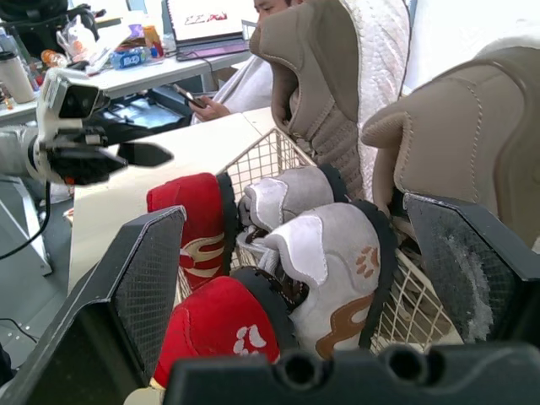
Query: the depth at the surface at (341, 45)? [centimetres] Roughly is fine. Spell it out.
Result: twenty-three centimetres
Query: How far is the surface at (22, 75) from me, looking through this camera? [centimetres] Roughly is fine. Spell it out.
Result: one hundred eighteen centimetres
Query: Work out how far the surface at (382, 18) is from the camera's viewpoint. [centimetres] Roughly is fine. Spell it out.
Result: twenty-three centimetres
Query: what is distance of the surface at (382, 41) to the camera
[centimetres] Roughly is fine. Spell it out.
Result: twenty-three centimetres
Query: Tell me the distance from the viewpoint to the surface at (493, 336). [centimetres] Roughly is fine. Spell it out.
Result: six centimetres
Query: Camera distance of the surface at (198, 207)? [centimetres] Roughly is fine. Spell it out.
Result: twenty-five centimetres
